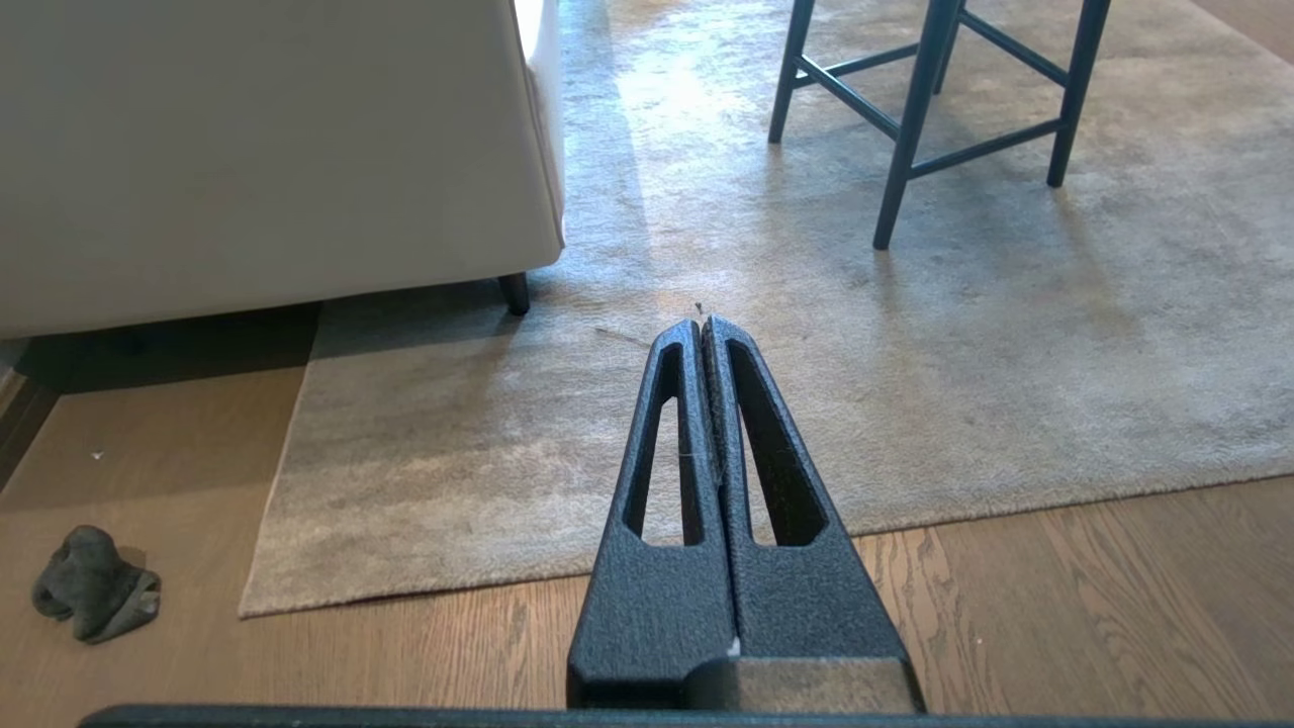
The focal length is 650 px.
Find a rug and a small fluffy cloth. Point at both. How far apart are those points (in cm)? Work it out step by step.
Rug: at (1035, 362), depth ≈ 93.0 cm
Small fluffy cloth: at (96, 589), depth ≈ 76.5 cm
Gap across the image ≈ 123.6 cm
Depth gap = 93.0 - 76.5 = 16.5 cm
Distance = √(gap across the image² + depth gap²) = √(123.6² + 16.5²) = 124.7 cm
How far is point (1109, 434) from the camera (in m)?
0.853
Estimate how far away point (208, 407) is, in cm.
99.2
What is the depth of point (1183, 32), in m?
1.480
